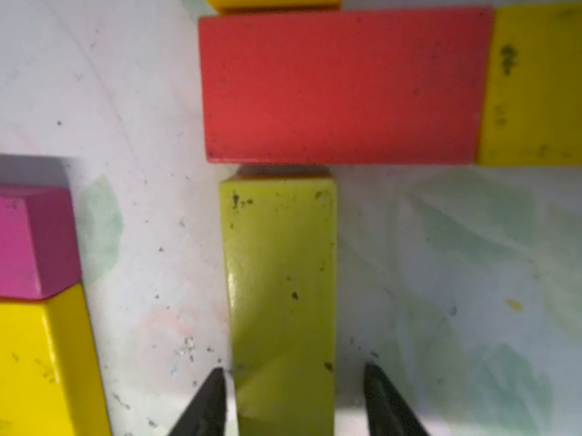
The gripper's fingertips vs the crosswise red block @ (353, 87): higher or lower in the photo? lower
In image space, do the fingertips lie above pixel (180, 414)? yes
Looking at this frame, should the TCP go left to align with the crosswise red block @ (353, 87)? no
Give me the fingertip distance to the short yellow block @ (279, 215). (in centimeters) 5.4 centimeters
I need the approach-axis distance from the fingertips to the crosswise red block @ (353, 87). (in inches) 0.2 inches
